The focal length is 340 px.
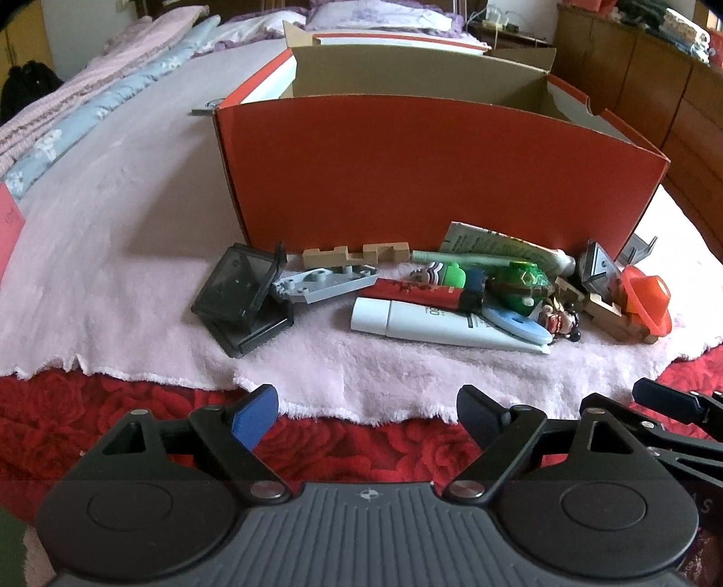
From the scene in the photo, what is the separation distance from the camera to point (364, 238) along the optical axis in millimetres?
242

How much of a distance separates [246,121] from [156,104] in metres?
0.735

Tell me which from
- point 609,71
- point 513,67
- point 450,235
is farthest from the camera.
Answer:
point 609,71

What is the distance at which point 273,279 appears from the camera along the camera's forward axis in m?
0.219

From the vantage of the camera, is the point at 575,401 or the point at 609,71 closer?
the point at 575,401

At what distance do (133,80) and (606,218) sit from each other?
1.367m

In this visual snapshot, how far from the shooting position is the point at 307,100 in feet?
0.525

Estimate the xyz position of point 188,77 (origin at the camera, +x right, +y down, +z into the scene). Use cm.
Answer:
(-55.6, -71.5, 74.6)

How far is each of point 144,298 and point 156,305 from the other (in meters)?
0.017

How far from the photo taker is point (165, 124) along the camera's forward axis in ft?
1.539

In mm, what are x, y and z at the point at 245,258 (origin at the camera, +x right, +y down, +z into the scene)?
(-88, -37, 228)

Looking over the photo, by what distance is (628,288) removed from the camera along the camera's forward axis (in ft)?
0.692

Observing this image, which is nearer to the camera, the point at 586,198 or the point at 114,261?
the point at 586,198

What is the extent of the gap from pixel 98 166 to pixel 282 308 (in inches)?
19.97

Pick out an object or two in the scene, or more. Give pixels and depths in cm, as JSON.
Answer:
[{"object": "red box", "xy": [434, 172], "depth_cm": 19.9}]

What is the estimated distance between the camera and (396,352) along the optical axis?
20.8 centimetres

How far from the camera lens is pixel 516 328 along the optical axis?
0.203 meters

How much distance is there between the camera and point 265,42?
1028mm
